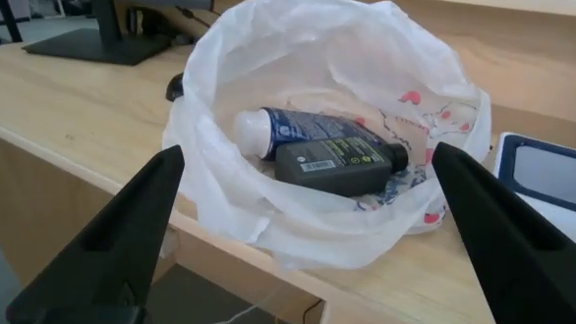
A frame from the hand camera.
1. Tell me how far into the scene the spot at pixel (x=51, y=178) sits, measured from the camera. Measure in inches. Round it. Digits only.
31
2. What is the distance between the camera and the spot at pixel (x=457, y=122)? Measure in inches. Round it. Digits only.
13
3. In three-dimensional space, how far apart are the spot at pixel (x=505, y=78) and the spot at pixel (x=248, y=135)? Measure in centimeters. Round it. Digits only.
49
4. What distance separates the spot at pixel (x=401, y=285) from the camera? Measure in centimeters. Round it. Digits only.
24
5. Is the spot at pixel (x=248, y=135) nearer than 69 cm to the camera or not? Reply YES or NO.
YES
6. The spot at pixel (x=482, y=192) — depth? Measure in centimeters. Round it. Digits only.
9
